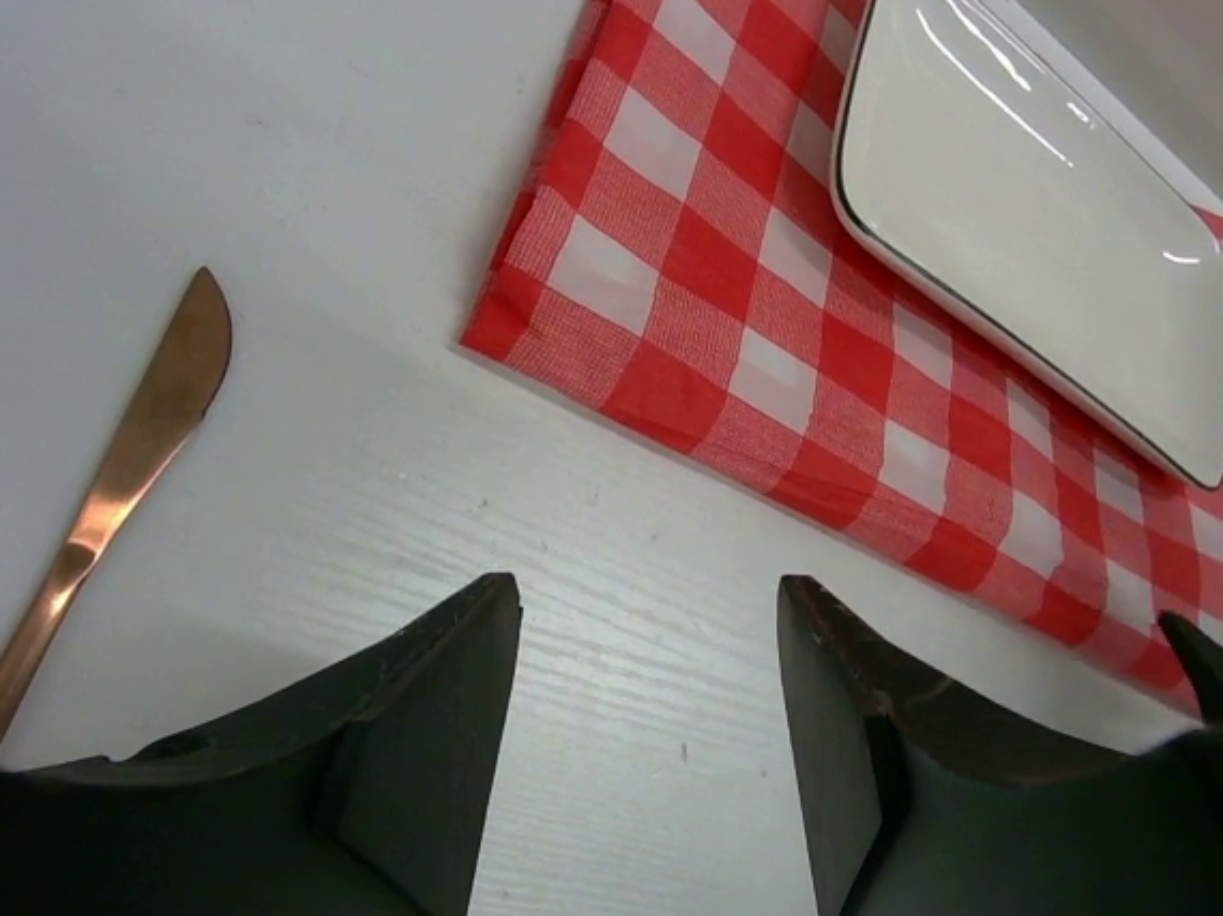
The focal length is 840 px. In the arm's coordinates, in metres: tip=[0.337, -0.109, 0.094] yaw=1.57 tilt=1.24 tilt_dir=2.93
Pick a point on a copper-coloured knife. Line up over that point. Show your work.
Copper-coloured knife: at (134, 458)
Going straight down, the gripper lands at: (493, 644)
Error right in the picture ~ -0.087 m
Error up in the picture ~ 0.036 m
Picture right, in the arm's axes = (cos(yaw), sin(yaw)) = (cos(1.57), sin(1.57)) = (0.001, 1.000)
Picture up, in the arm's axes = (-sin(yaw), cos(yaw)) = (-1.000, 0.001)
Move = error right * picture right + error up * picture up = -0.087 * (0.001, 1.000) + 0.036 * (-1.000, 0.001) = (-0.036, -0.087) m
Target = tip + move = (0.337, -0.109) + (-0.036, -0.087) = (0.301, -0.196) m
Distance to move = sqrt((-0.036)**2 + (-0.087)**2) = 0.094 m
Lined up before moving (within 0.02 m)? 0.094 >= 0.02, so no
